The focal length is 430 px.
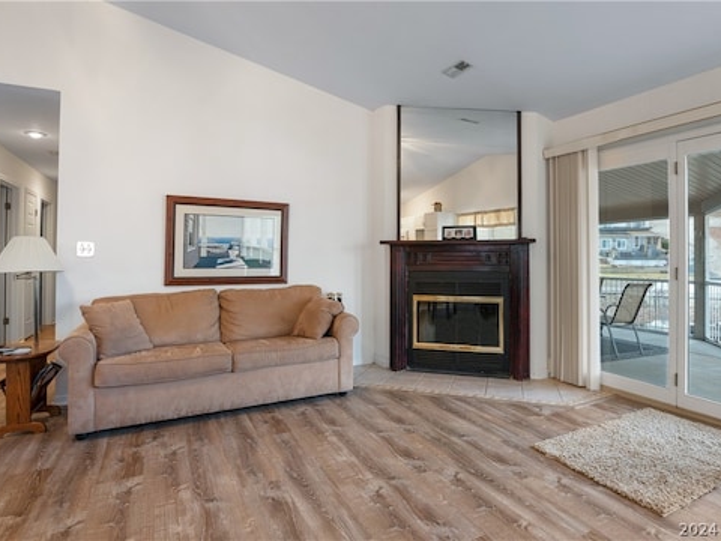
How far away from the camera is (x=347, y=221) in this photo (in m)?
4.41

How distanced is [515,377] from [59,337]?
3.76m

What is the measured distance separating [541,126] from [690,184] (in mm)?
1397

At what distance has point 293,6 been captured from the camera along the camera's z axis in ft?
10.1

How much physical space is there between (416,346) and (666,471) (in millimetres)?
2328

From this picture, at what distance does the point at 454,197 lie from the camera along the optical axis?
4083 millimetres

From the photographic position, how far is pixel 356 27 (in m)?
3.15

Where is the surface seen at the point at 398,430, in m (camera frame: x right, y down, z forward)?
(0.26, 1.04, 2.78)

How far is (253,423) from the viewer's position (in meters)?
2.99

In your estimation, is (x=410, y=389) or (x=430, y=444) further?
(x=410, y=389)

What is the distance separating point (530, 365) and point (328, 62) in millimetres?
3272

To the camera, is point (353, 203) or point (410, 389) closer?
point (410, 389)

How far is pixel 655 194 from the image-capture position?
3181mm

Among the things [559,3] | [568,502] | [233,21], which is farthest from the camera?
[233,21]

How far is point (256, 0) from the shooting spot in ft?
10.2

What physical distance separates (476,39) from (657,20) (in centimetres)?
110

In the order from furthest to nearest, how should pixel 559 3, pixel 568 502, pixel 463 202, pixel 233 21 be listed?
pixel 463 202, pixel 233 21, pixel 559 3, pixel 568 502

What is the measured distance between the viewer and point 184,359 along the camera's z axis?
294 cm

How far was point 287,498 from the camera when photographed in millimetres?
2028

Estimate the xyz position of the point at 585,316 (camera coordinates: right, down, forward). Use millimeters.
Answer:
(1945, 396, 3574)

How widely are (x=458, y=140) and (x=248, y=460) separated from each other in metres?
3.26

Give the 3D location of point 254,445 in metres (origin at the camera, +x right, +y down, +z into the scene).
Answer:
(-0.63, 1.05, 2.62)
